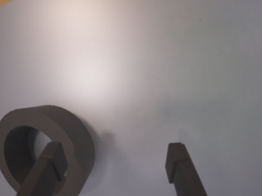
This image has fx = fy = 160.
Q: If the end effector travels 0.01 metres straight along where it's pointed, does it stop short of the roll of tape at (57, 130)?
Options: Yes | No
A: Yes
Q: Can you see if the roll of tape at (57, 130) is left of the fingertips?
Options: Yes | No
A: Yes
